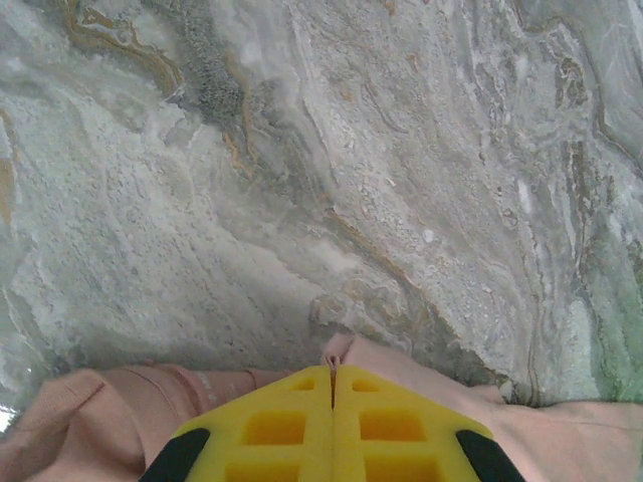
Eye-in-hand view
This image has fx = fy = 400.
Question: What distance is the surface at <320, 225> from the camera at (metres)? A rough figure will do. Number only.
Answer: 0.26

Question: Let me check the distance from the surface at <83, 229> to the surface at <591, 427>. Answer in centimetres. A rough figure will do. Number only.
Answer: 53

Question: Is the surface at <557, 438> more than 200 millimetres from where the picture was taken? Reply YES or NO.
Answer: YES

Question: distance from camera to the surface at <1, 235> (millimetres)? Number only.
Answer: 183

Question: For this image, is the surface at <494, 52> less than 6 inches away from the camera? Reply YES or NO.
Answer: NO

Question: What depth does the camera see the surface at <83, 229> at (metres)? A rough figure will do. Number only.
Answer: 0.20

